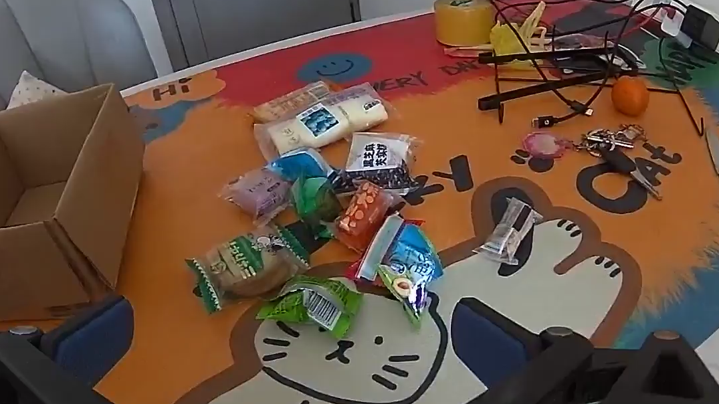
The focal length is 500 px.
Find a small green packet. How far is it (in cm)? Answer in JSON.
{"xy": [326, 301], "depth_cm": 30.0}
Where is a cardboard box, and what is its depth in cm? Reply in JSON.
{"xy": [6, 253], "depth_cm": 30.1}
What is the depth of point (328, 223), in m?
0.36
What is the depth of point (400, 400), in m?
0.26
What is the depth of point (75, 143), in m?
0.47
